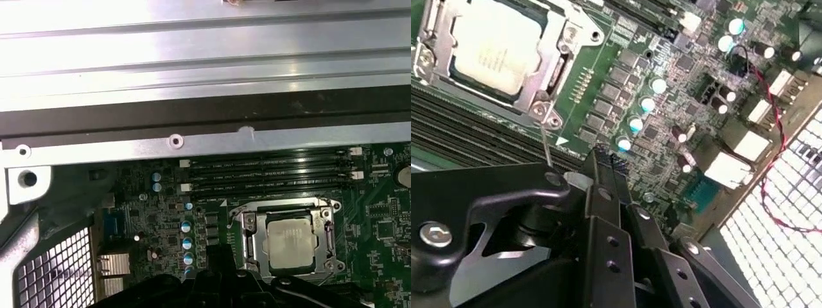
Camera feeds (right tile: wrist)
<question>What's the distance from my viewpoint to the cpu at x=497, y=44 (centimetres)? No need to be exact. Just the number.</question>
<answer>19</answer>
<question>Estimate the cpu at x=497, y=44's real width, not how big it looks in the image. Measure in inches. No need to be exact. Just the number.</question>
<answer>2</answer>
